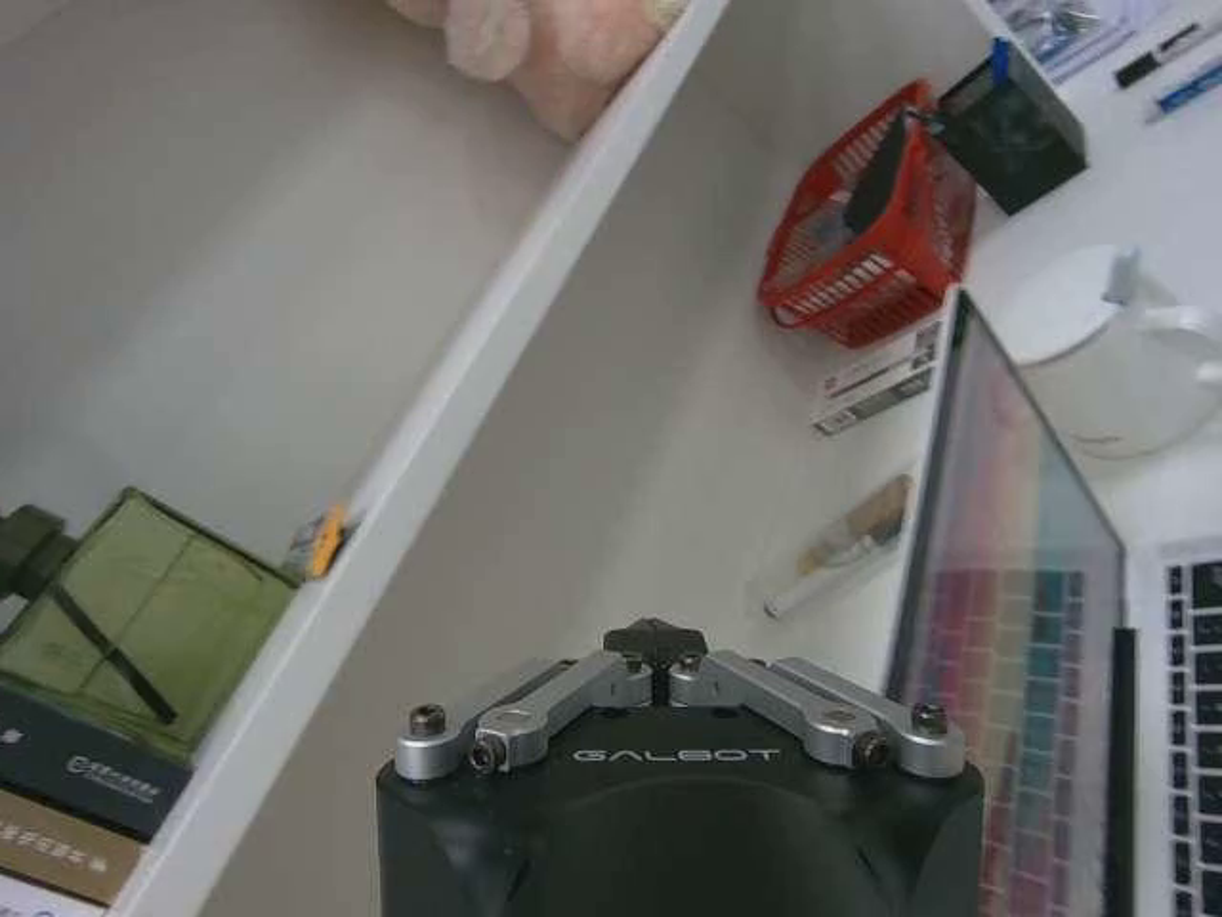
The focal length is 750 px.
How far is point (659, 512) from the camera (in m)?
0.649
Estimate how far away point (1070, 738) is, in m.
0.309
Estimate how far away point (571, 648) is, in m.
0.571
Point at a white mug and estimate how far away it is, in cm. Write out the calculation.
Pixel: (1117, 362)
Edges: (1063, 260), (1181, 436)
Size in pixels = √((1181 − 1063)² + (436 − 260)²) = 212 px
True size ≈ 11.9 cm
Distance from the camera = focal length × true size / size in pixels = 750 × 11.9 / 212 = 42.1 cm
